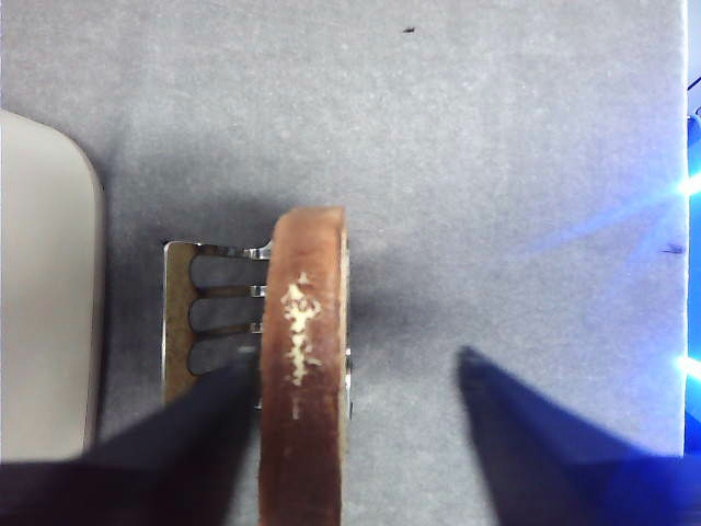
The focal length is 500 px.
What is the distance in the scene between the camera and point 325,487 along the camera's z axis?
102 mm

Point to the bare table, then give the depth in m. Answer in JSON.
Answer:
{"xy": [493, 164], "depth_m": 0.240}

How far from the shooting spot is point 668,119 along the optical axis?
0.751 ft

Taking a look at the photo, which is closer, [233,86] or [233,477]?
[233,477]

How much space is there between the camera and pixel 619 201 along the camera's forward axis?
9.12 inches

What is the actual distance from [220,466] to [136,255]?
19.5 centimetres

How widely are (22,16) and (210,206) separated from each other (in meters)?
0.163

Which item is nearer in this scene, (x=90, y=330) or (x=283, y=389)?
(x=283, y=389)

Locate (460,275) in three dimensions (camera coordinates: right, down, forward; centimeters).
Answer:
(5.0, 0.6, 24.2)

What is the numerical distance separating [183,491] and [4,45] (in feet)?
1.024

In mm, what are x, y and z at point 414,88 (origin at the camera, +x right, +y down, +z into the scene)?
(28, -87, 247)

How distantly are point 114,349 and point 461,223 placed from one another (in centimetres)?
19.6

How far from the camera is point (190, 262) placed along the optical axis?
21.7 centimetres

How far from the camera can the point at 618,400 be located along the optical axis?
0.230m

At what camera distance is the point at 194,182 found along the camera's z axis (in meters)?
0.265

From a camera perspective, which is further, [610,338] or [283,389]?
[610,338]

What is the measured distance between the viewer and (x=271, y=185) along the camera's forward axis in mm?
259

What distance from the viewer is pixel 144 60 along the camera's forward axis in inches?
10.69
